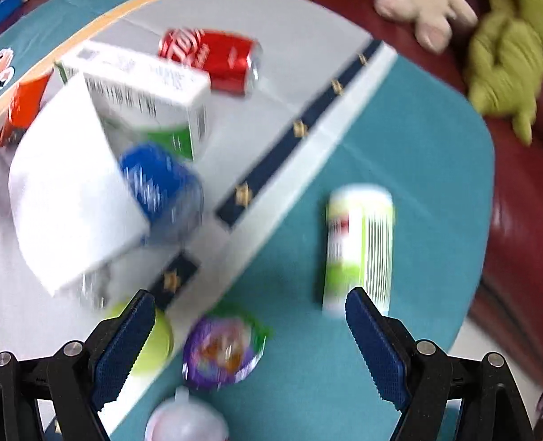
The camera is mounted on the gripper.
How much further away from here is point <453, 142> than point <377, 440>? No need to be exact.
5 inches.
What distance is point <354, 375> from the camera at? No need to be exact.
8 inches.
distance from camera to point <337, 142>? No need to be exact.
10 inches.
